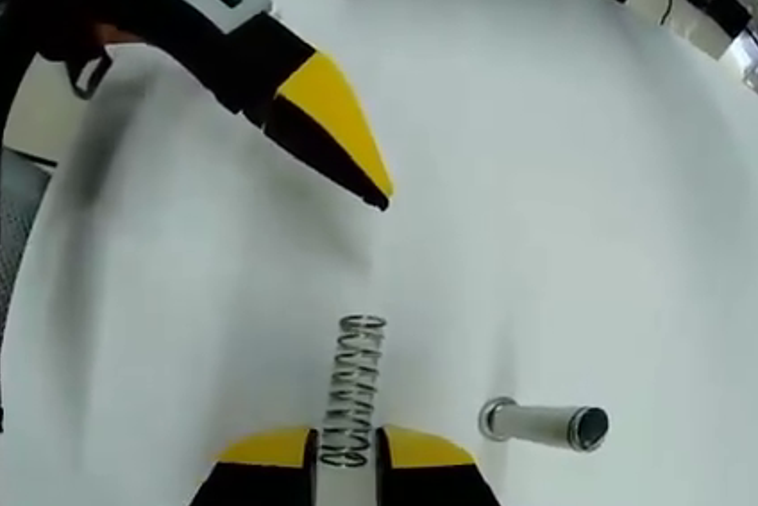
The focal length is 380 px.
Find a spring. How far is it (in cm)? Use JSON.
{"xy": [354, 381], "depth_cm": 12.3}
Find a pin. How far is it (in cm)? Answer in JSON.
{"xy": [546, 422], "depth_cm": 8.4}
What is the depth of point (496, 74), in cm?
17.7
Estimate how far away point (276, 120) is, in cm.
10.2
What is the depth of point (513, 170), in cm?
15.5
